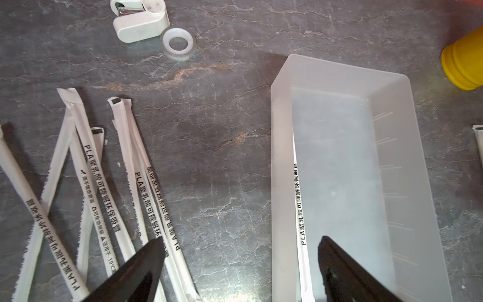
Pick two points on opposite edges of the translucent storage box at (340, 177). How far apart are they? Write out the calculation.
Actual size ~ 18.1 cm
Endpoints: (271, 178), (427, 177)
Apparent size = sqrt((427 - 271)**2 + (178 - 177)**2) = 156 px
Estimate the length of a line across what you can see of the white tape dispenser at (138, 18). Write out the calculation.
Actual size ~ 6.3 cm
Endpoints: (113, 22), (167, 14)
Apparent size = sqrt((167 - 113)**2 + (22 - 14)**2) = 55 px
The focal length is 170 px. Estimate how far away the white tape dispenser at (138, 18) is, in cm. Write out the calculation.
Depth = focal length * actual size / apparent size = 170 * 6.3 / 55 = 19.5 cm
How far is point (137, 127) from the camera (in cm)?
20.3
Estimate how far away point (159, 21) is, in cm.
21.4
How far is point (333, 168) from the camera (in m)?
0.235
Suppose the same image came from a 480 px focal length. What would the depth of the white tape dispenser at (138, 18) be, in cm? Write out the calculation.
Depth = focal length * actual size / apparent size = 480 * 6.3 / 55 = 55.0 cm
